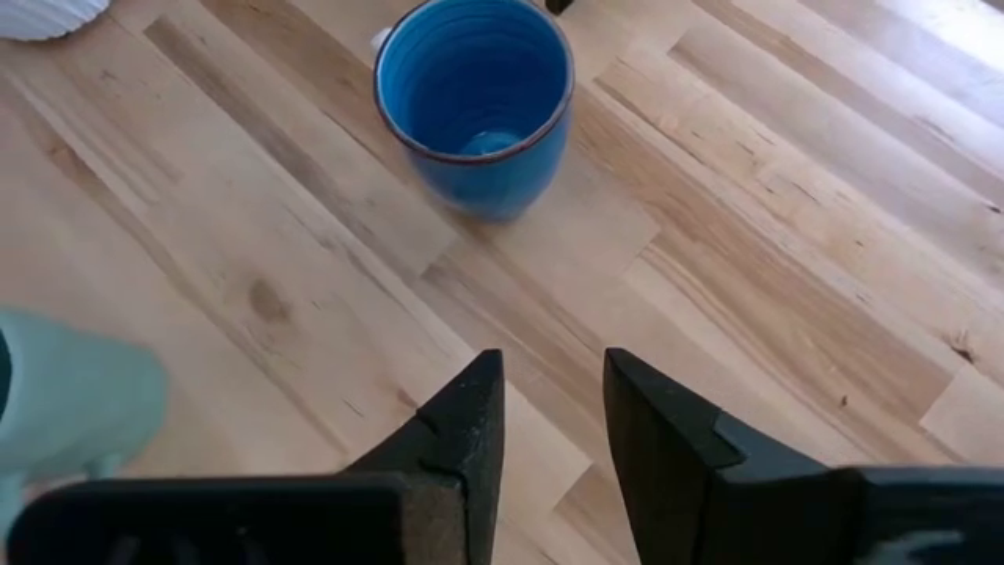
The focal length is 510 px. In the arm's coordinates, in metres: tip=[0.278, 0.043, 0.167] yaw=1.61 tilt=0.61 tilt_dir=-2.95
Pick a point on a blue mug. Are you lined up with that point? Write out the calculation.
Blue mug: pixel (476, 71)
Where the gripper would land if lowered vertically: (567, 398)
Gap right in the picture ≈ -0.043 m
Gap up in the picture ≈ 0.165 m
Picture right, in the arm's axes = (cos(yaw), sin(yaw)) = (cos(1.61), sin(1.61)) = (-0.039, 0.999)
Picture up, in the arm's axes = (-sin(yaw), cos(yaw)) = (-0.999, -0.039)
Move = gap right · picture right + gap up · picture up = -0.043 · (-0.039, 0.999) + 0.165 · (-0.999, -0.039) = (-0.163, -0.049) m
Target = tip + move = (0.278, 0.043) + (-0.163, -0.049) = (0.115, -0.006) m
Length of the move = √((-0.163)² + (-0.049)²) = 0.170 m
Lined up (within 0.02 m)? 0.170 ≥ 0.02, so no
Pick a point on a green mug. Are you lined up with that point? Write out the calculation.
Green mug: pixel (82, 382)
Where the gripper would land if lowered vertically: (567, 398)
Gap right in the picture ≈ -0.222 m
Gap up in the picture ≈ 0.005 m
Picture right, in the arm's axes = (cos(yaw), sin(yaw)) = (cos(1.61), sin(1.61)) = (-0.039, 0.999)
Picture up, in the arm's axes = (-sin(yaw), cos(yaw)) = (-0.999, -0.039)
Move = gap right · picture right + gap up · picture up = -0.222 · (-0.039, 0.999) + 0.005 · (-0.999, -0.039) = (0.004, -0.222) m
Target = tip + move = (0.278, 0.043) + (0.004, -0.222) = (0.282, -0.179) m
Length of the move = √(0.004² + (-0.222)²) = 0.222 m
Lined up (within 0.02 m)? 0.222 ≥ 0.02, so no
